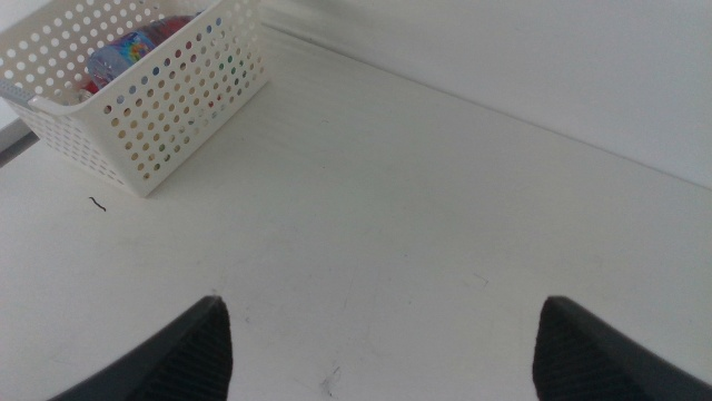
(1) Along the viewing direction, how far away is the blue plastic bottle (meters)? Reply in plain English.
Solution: The blue plastic bottle appears at a camera distance of 0.60 metres.
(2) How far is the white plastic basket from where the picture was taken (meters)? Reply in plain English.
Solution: From the look of it, the white plastic basket is 0.50 metres from the camera.
